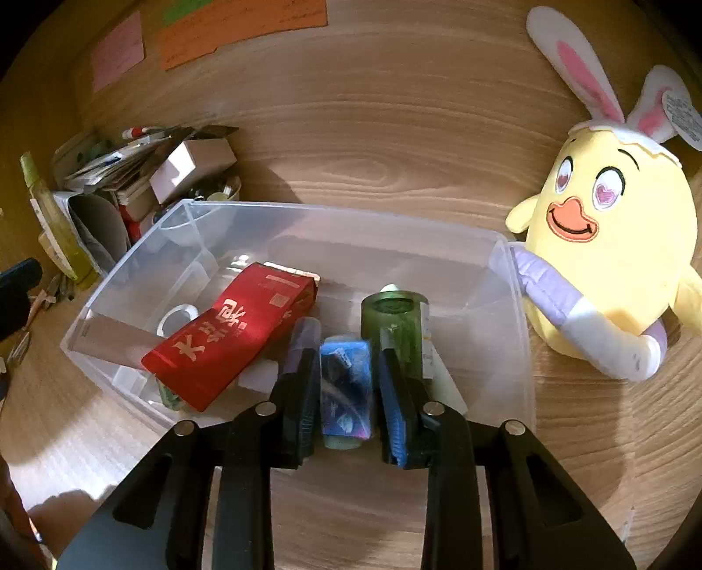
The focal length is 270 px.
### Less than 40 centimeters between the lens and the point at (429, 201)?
Yes

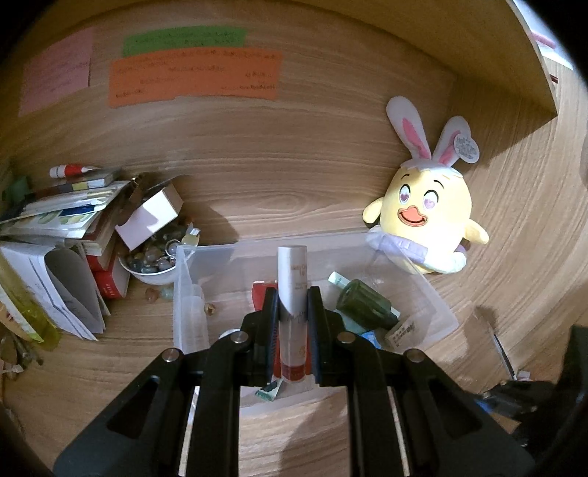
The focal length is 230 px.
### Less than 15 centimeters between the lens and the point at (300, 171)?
No

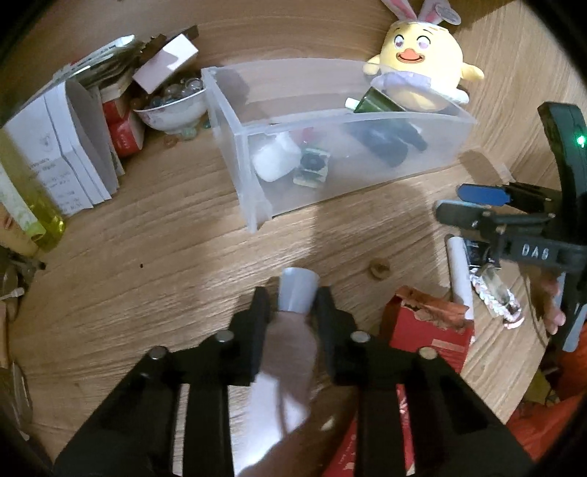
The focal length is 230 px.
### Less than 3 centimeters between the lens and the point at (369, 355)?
No

